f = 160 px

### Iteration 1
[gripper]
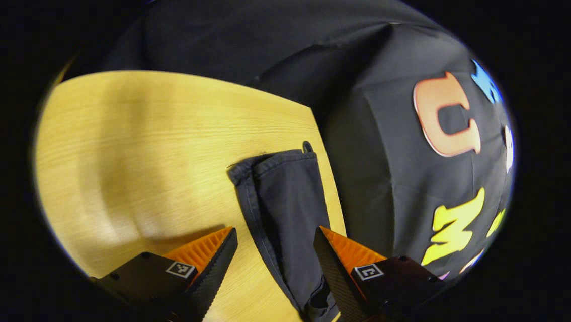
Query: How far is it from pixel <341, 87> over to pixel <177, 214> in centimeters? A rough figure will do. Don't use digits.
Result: fifty-seven centimetres
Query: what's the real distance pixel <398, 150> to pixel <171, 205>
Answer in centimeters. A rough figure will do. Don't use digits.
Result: fifty-six centimetres
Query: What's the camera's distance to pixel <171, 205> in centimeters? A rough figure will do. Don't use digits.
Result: sixteen centimetres
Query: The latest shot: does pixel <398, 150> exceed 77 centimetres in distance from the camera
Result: no
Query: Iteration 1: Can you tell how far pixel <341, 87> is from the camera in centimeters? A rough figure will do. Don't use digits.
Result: forty-seven centimetres

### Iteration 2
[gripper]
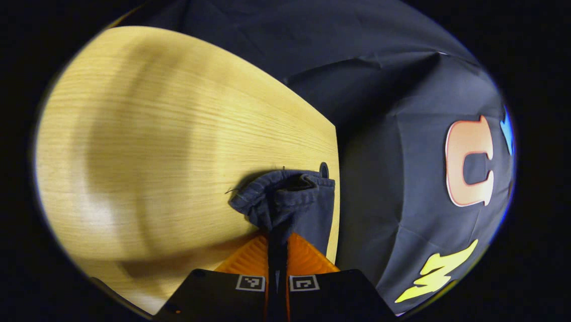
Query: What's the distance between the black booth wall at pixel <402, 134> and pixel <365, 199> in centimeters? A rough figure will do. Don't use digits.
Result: twenty-four centimetres
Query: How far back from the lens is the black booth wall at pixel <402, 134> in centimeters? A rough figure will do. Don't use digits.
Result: thirty-six centimetres
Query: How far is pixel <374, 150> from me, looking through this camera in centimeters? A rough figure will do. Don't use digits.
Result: forty-one centimetres

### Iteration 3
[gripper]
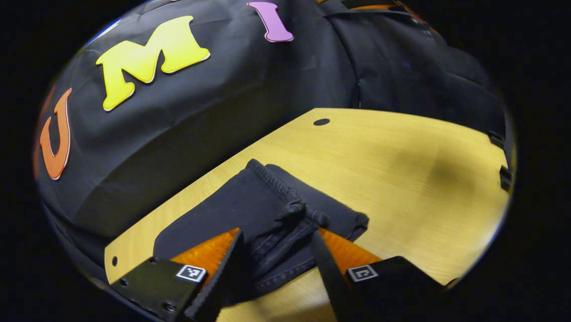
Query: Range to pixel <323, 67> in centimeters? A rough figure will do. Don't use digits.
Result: forty-eight centimetres
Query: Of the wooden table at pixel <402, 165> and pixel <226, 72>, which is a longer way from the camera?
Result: pixel <226, 72>
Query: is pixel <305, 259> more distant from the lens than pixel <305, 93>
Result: no
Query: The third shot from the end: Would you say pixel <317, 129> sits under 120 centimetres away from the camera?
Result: yes
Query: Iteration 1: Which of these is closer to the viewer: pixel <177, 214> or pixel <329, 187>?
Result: pixel <177, 214>
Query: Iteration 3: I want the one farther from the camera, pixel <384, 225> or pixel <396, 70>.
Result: pixel <396, 70>
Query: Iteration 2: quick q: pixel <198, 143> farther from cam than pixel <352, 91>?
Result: no
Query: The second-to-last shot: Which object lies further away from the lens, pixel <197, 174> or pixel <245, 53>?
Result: pixel <245, 53>
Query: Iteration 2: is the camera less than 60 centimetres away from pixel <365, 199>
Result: yes
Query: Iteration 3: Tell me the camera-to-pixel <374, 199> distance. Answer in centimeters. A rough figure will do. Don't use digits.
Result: seventeen centimetres
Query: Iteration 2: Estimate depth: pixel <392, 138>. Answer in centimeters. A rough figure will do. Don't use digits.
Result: thirty-eight centimetres
